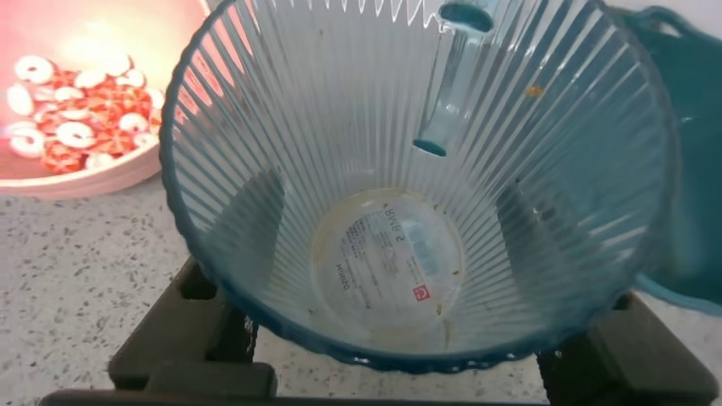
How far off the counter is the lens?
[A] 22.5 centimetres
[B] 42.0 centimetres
[A]
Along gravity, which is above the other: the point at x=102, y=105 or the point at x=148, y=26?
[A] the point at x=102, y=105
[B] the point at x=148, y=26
[B]
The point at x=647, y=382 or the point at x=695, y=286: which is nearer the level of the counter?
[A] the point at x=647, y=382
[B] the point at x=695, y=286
[B]
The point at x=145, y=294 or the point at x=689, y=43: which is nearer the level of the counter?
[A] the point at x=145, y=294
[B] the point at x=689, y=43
[A]
